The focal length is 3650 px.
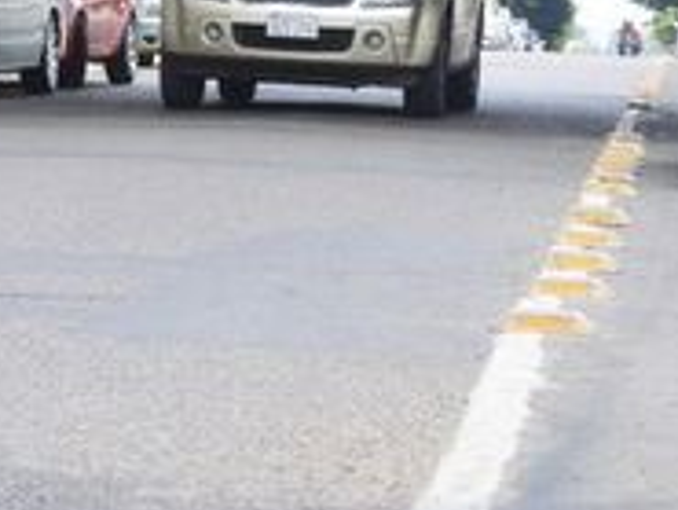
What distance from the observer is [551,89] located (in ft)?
113

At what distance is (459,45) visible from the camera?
83.8 ft

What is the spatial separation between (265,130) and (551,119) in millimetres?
4945

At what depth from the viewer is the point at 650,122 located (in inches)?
1034

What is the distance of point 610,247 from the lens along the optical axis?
13502 mm

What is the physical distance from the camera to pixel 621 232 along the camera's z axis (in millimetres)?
14251

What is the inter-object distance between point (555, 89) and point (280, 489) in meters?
27.5

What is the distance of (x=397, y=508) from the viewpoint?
713cm

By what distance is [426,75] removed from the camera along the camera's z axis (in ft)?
79.0

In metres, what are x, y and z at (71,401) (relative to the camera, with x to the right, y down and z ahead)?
(-0.62, 0.34, 8.46)

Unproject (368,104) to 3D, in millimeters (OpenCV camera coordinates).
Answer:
(222, -1138, 27641)

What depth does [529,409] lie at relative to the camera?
8672 mm

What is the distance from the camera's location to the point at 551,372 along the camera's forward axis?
30.9 ft

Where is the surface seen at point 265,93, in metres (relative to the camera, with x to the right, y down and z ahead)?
(-0.59, -1.30, 29.45)
